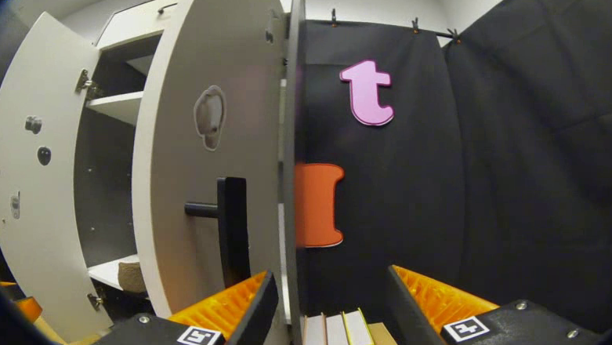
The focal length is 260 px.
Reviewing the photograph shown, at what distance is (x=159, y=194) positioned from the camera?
0.090m

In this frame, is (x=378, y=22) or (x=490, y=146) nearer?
(x=490, y=146)

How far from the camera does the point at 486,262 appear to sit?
55.4 centimetres

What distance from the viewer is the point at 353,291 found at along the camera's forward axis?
0.657 m

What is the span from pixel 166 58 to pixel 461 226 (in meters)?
0.817

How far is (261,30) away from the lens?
236mm

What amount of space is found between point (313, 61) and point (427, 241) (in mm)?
739

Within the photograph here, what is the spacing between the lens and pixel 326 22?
762mm

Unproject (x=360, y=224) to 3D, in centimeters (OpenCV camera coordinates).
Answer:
(15.0, 16.9, 67.9)

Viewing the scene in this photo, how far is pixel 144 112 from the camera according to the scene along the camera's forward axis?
85mm

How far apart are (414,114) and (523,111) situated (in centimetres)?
34.9

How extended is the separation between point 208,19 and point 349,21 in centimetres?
86.1

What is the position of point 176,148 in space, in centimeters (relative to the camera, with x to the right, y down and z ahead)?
(-6.1, -1.2, 10.6)

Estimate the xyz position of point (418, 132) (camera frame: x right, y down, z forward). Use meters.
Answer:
(0.342, -0.135, 0.691)

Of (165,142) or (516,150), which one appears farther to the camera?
(516,150)

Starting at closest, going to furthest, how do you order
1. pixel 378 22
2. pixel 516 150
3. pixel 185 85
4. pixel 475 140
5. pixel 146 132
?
pixel 146 132
pixel 185 85
pixel 516 150
pixel 475 140
pixel 378 22

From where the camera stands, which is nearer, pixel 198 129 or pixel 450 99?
pixel 198 129

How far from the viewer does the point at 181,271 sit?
3.94 inches

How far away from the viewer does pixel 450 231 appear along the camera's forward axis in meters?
0.649

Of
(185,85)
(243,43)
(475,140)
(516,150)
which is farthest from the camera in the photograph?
(475,140)

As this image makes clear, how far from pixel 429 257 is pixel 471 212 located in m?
0.208

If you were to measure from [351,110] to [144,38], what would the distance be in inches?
23.70

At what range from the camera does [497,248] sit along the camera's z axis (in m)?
0.528
